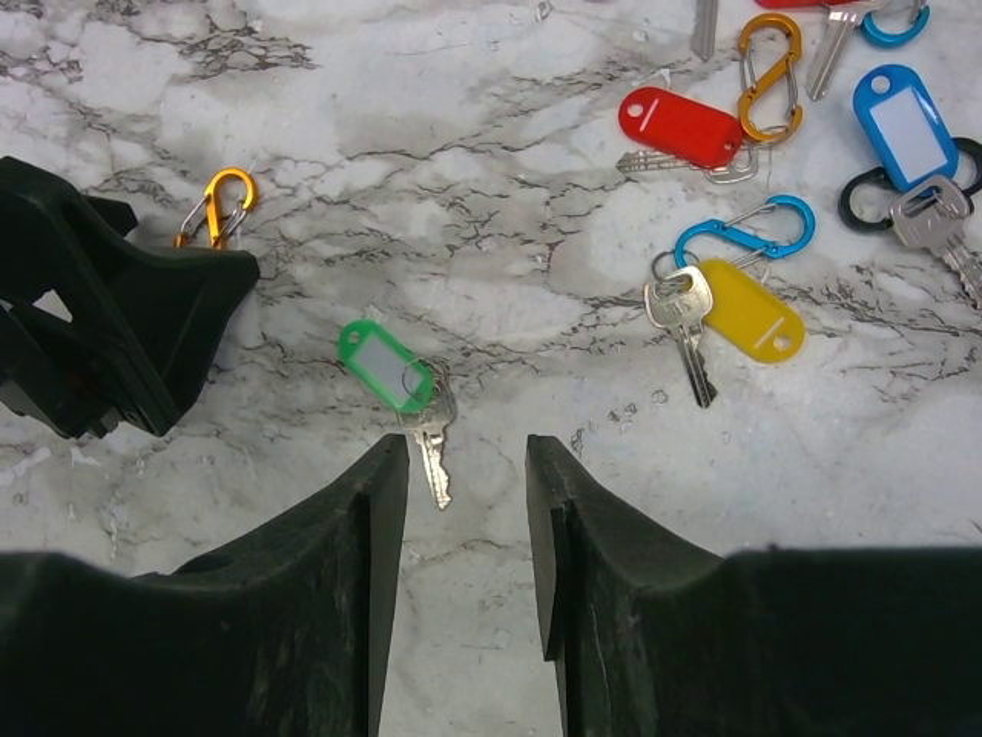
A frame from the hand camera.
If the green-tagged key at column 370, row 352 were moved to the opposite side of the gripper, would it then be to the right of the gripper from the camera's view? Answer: yes
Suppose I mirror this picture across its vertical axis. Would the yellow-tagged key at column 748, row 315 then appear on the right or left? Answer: left
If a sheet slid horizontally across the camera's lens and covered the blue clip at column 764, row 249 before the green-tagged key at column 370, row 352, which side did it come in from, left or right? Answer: right
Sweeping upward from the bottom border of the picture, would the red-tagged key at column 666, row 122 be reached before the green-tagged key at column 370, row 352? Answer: no
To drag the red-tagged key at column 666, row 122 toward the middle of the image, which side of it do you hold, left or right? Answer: left
